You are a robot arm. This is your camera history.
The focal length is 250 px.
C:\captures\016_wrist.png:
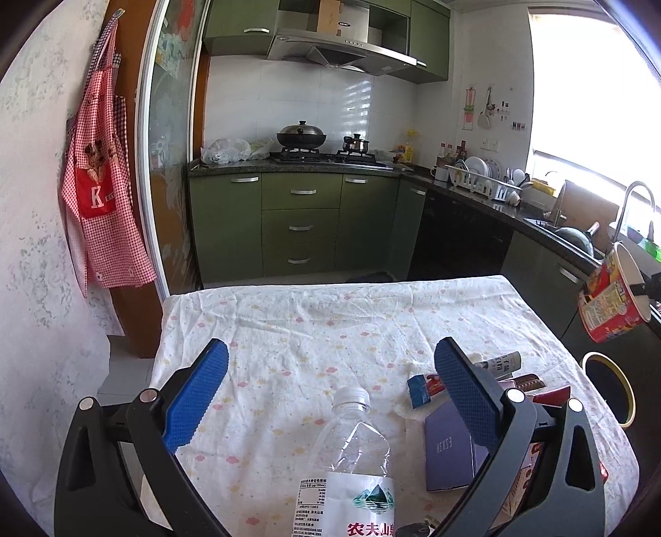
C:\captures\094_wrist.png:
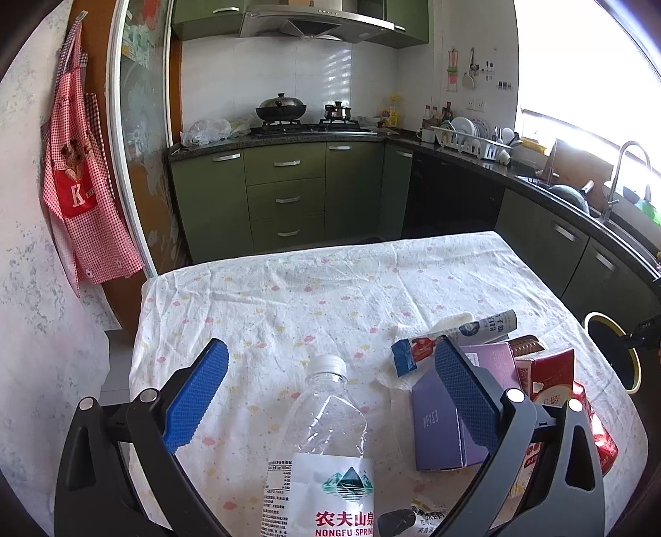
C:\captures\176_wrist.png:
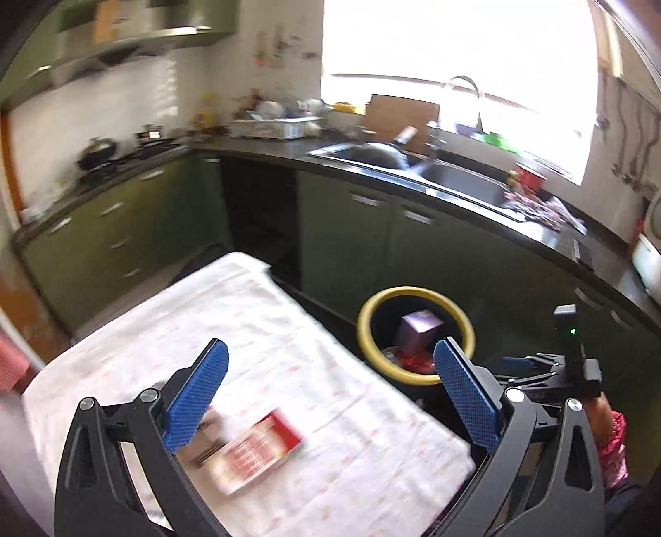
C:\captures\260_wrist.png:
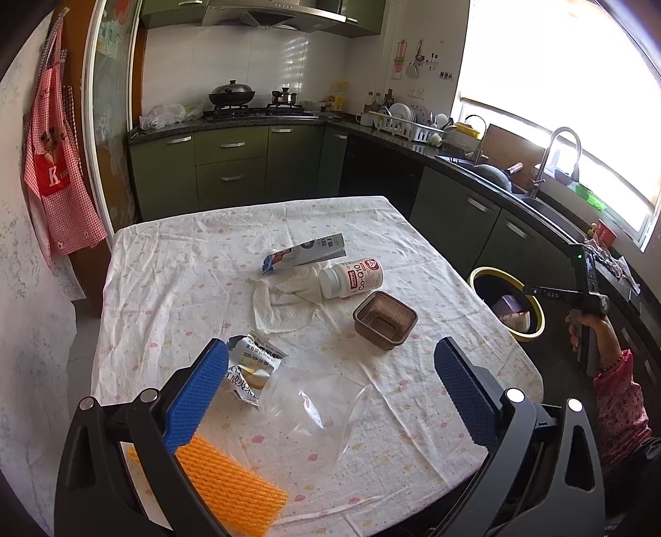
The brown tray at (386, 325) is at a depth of 0.33 m.
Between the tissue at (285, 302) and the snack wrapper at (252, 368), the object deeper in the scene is the tissue.
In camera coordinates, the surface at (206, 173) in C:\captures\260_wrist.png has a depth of 1.34 m.
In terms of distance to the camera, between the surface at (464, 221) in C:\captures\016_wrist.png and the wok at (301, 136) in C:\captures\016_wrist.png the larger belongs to the wok at (301, 136) in C:\captures\016_wrist.png.
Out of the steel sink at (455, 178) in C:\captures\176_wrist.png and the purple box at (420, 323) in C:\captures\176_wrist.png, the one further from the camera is the steel sink.
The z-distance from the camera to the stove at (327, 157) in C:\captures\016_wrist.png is 1.54 m.
